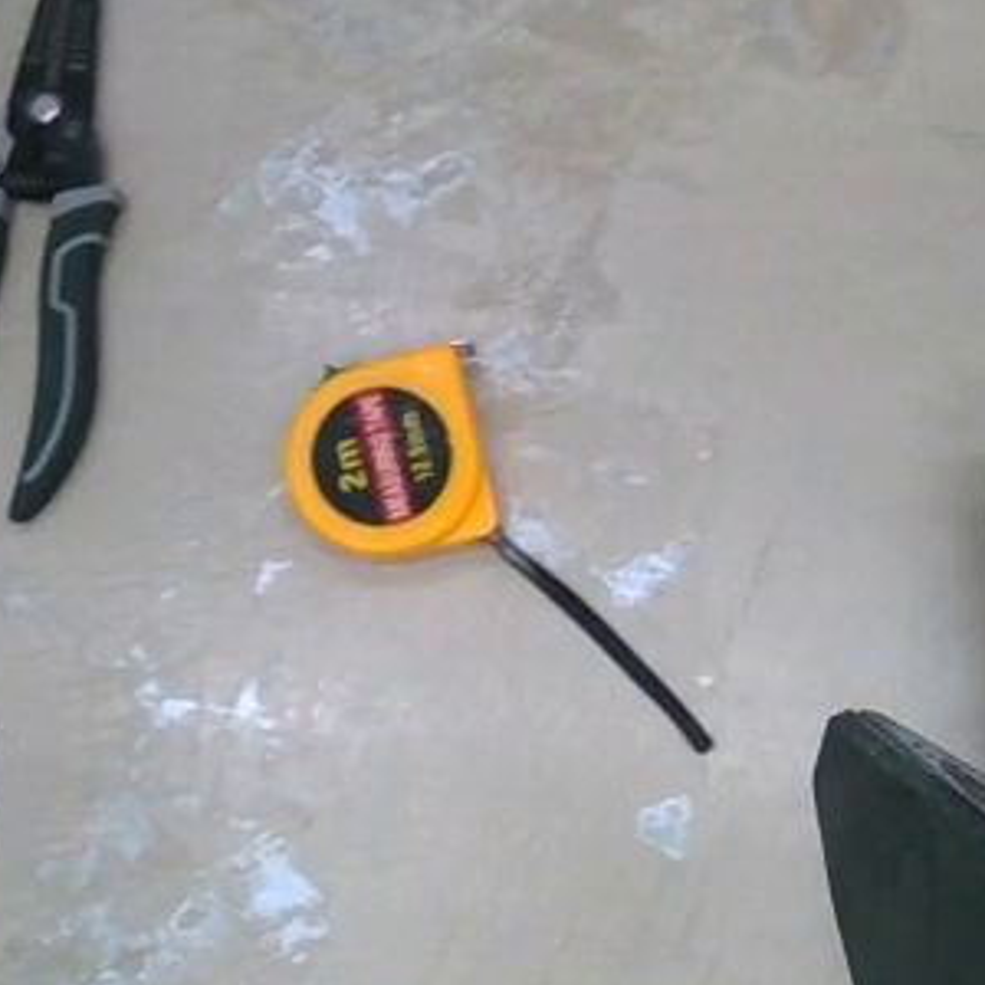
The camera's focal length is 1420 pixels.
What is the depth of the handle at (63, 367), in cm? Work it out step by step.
Real size ≈ 9.8 cm
Edge pixels: (44, 508), (89, 189)
Size in the image = √((89 - 44)² + (508 - 189)²) = 322 px
Distance = focal length × real size / size in the image = 1420 × 9.8 / 322 = 43.2 cm
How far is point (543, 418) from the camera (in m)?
0.418
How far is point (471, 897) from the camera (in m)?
0.397
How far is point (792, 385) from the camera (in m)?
0.413
